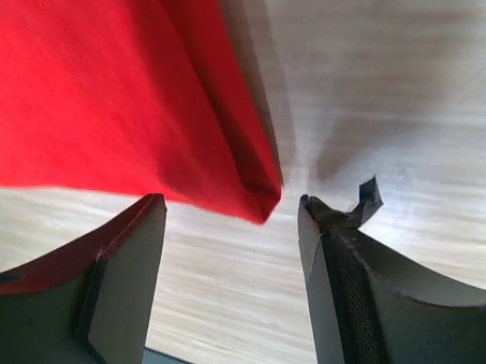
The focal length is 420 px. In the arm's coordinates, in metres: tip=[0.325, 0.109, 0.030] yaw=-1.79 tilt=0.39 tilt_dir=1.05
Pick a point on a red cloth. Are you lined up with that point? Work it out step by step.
Red cloth: at (62, 55)
Where the gripper would land: (232, 195)
Gap right in the picture ≈ -0.060 m
Gap up in the picture ≈ 0.044 m
Picture right, in the arm's axes = (cos(yaw), sin(yaw)) = (cos(-1.79), sin(-1.79)) = (-0.217, -0.976)
Picture up, in the arm's axes = (-sin(yaw), cos(yaw)) = (0.976, -0.217)
Move = gap right × picture right + gap up × picture up = -0.060 × (-0.217, -0.976) + 0.044 × (0.976, -0.217) = (0.056, 0.049) m
Target = tip + move = (0.325, 0.109) + (0.056, 0.049) = (0.381, 0.158) m
Length of the move = √(0.056² + 0.049²) = 0.074 m
Lined up (within 0.02 m)? 0.074 ≥ 0.02, so no
